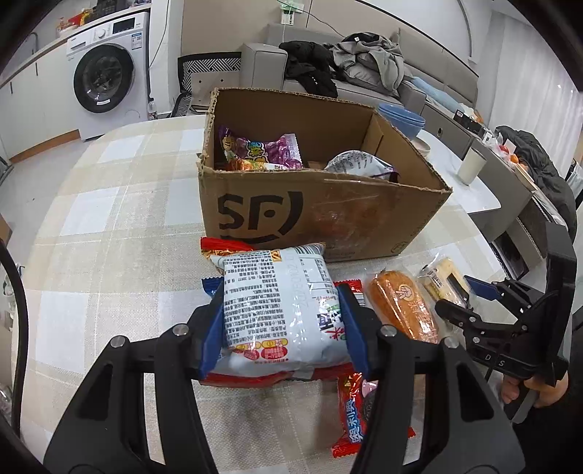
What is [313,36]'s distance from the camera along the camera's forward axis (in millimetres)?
1346

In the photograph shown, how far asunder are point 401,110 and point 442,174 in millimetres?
265

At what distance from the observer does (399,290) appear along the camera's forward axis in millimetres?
165

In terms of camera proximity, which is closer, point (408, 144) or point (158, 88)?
point (408, 144)

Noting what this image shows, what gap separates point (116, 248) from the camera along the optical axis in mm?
182

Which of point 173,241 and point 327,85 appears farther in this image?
point 327,85

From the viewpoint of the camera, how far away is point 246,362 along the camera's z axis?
0.278 feet

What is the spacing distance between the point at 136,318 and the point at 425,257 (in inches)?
12.11

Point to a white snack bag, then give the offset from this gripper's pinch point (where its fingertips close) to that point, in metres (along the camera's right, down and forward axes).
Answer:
(281, 306), offset (-0.002, 0.002, -0.030)

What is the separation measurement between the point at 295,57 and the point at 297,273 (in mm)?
1393

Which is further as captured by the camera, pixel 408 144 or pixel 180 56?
pixel 180 56

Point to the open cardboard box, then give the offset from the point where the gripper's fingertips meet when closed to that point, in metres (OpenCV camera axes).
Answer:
(321,215), offset (0.025, -0.044, 0.023)

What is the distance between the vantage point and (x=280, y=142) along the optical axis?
246mm

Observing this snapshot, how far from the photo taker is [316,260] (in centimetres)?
12.9

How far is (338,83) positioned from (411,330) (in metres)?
1.599

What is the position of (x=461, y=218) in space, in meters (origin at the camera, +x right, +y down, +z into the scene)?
(0.315, -0.018, 0.310)

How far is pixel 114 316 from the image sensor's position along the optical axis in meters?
0.141

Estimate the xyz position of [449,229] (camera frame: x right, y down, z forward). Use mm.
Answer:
(254, 2, 279)

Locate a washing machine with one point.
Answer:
[106, 80]

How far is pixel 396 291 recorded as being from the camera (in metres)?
0.164
